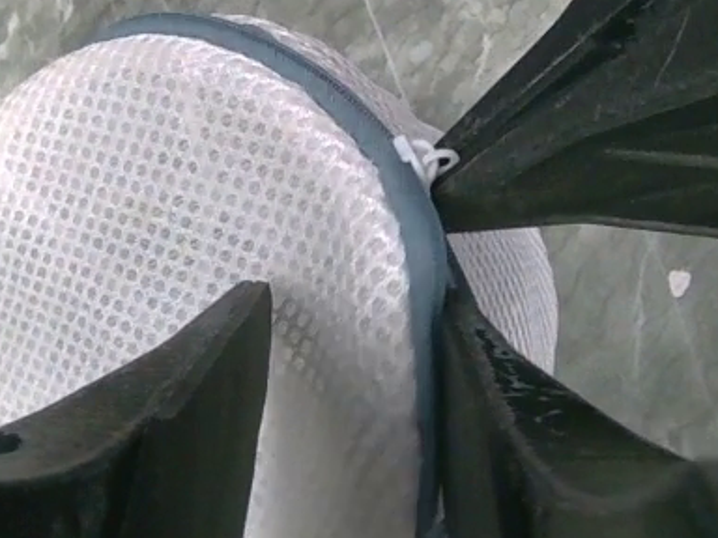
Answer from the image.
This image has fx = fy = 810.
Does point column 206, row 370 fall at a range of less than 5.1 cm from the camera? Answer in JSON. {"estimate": false}
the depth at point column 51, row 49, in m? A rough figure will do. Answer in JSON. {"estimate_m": 0.30}
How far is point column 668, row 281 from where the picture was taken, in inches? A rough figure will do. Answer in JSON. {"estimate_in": 12}
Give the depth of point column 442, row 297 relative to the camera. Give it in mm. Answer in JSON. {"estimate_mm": 134}
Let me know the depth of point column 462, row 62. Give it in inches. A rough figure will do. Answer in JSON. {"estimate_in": 12}
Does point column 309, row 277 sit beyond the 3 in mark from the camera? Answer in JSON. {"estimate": true}
